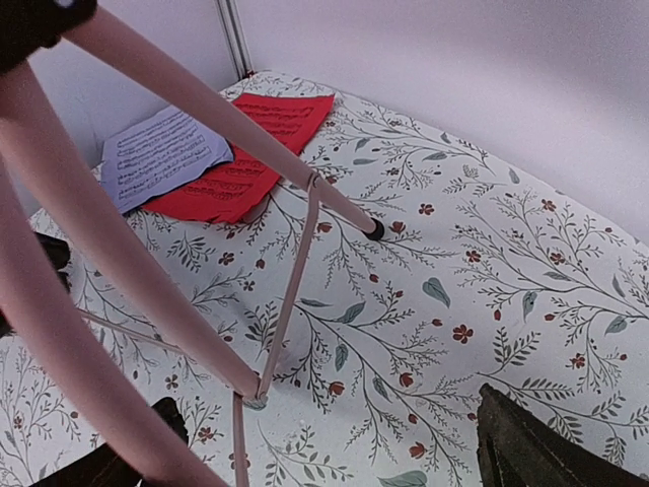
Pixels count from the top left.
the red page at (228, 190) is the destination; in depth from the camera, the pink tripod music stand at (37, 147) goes farther
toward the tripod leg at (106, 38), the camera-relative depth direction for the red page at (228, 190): closer
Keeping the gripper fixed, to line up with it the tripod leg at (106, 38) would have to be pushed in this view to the right.
